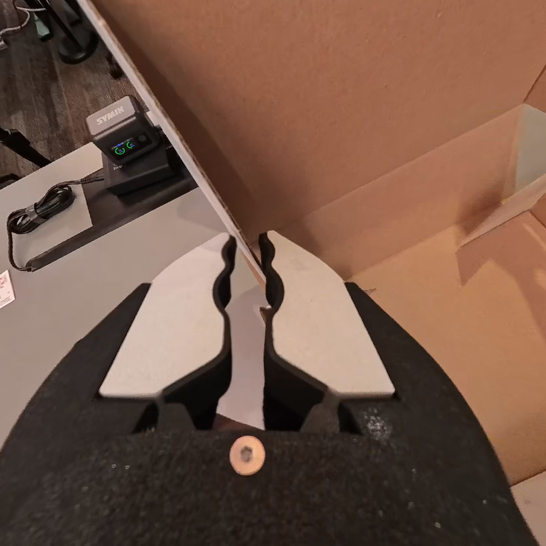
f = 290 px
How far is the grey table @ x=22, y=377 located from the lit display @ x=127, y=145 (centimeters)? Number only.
33.9
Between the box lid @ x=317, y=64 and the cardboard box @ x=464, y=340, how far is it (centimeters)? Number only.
29.9
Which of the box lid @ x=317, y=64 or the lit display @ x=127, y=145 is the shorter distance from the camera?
box lid
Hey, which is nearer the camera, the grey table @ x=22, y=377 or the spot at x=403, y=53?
spot at x=403, y=53
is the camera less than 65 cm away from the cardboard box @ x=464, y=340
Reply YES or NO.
YES.
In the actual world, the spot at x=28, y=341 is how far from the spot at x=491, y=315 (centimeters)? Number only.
56.8
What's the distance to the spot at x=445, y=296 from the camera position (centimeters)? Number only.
32.7
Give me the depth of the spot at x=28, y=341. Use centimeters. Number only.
37.3
